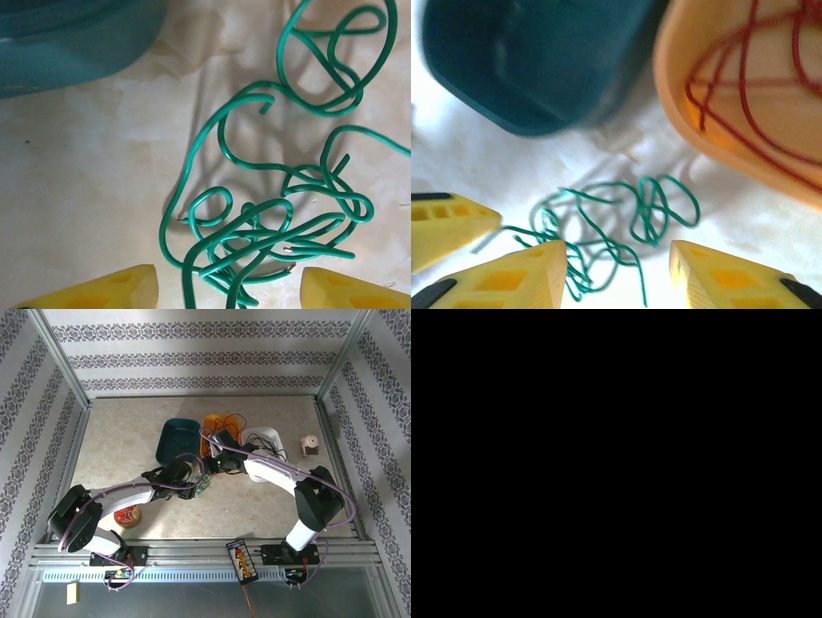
L/R offset to the teal bin seen at (72,43) from the tips?

left 0.043 metres

Please tell me how far I should go up or down in the gripper's frame to center on the teal bin seen at (72,43).

up 0.071 metres

From the tips of the fingers, how far forward along the approach axis is the teal bin seen at (72,43)?

around 0.015 metres

